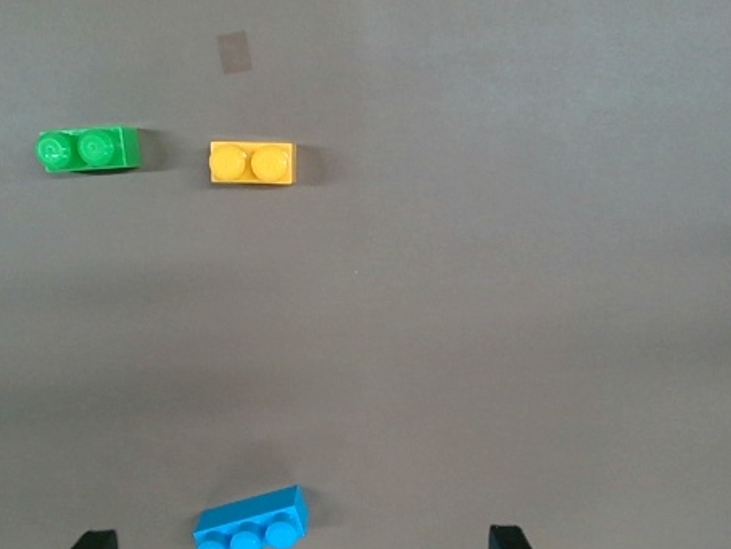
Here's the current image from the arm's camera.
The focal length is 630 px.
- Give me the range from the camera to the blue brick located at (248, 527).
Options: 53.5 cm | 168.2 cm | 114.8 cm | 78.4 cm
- 53.5 cm
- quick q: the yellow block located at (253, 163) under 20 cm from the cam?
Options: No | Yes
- No
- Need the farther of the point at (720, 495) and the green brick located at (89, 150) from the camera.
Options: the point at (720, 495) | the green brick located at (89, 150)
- the point at (720, 495)
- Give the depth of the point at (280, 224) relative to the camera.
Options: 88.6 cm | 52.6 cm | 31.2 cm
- 52.6 cm
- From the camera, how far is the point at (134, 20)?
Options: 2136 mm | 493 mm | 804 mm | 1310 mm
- 493 mm
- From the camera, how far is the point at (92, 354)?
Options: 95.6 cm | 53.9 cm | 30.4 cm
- 53.9 cm
